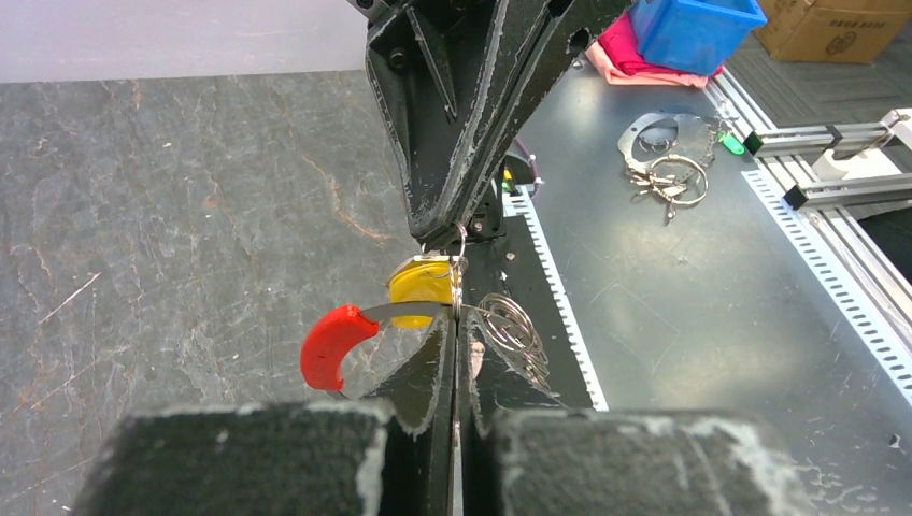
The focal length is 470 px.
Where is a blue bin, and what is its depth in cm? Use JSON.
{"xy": [692, 31], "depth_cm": 73.2}
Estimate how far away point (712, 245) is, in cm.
60.1
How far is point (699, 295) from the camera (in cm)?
55.4
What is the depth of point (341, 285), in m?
0.514
